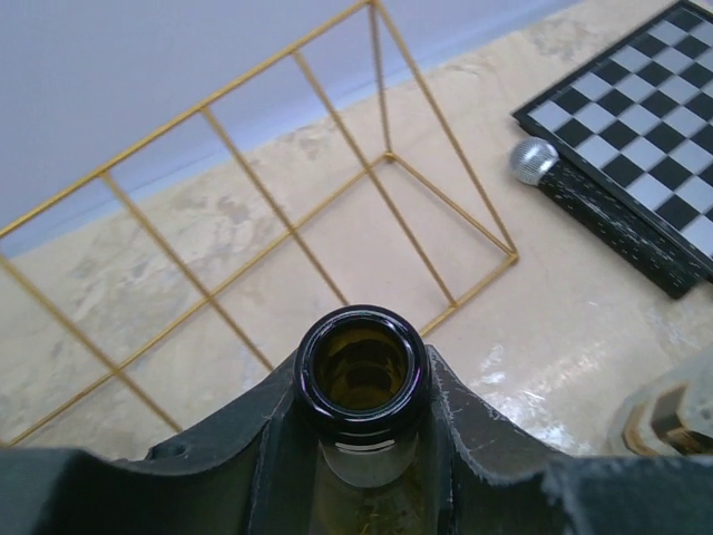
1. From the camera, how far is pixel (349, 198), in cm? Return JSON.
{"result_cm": 56.2}
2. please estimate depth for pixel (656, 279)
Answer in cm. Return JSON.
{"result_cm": 44.4}
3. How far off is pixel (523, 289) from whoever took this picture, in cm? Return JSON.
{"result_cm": 48.1}
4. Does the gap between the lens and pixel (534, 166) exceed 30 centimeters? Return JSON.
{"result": true}
